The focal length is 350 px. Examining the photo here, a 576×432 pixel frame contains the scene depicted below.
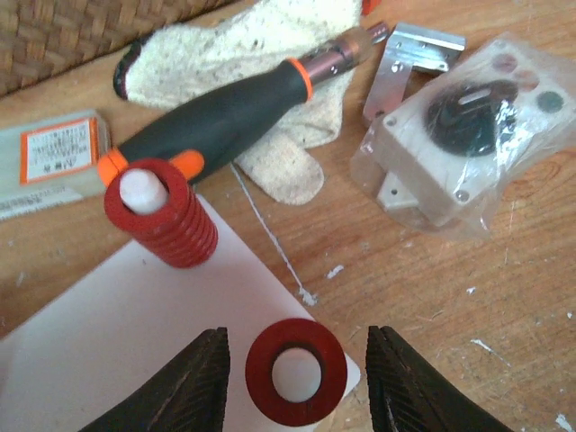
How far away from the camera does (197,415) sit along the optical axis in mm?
73

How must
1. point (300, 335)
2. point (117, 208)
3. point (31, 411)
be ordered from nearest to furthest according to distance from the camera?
1. point (300, 335)
2. point (117, 208)
3. point (31, 411)

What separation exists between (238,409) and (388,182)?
125 millimetres

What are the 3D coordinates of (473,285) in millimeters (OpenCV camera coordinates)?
(90, 33, 175)

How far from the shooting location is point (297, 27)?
0.726 ft

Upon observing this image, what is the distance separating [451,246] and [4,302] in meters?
0.232

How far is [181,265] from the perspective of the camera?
16.2cm

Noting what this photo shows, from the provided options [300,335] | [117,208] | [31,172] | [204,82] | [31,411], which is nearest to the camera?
[300,335]

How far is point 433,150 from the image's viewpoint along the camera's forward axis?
0.163m

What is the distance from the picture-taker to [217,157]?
17.7cm

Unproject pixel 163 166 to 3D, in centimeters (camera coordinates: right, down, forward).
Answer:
(-4.7, -1.9, 12.7)

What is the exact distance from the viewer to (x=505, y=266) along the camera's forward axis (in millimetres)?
178

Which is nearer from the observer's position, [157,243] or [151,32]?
[157,243]

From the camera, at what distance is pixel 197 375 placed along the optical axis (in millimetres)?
70

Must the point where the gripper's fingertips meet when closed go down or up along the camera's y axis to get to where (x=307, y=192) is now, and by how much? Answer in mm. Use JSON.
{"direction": "up", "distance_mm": 49}

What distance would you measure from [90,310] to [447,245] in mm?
178

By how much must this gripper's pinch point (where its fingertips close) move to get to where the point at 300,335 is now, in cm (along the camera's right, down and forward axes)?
(0.1, 0.0, 0.7)

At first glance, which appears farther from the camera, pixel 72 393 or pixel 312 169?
pixel 312 169

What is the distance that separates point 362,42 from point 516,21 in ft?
0.419

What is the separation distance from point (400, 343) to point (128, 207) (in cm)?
10.0

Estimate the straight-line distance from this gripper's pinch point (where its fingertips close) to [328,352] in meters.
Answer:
0.011

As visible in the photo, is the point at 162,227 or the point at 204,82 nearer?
the point at 162,227

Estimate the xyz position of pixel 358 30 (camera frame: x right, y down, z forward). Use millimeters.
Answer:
(38, -112, 206)

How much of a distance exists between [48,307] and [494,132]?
0.213 meters

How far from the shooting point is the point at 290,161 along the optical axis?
19.4 centimetres

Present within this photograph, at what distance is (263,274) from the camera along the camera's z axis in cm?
16.4

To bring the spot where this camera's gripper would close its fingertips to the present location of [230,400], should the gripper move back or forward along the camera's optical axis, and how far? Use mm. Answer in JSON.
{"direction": "forward", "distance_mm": 50}
